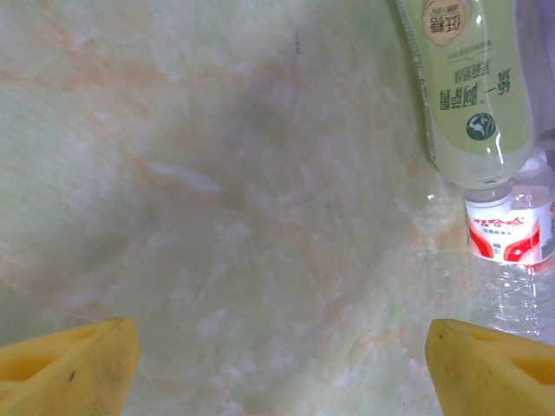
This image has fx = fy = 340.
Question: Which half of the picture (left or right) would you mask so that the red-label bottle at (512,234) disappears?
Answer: Right

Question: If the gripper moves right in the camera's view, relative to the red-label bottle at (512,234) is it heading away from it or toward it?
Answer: Toward it

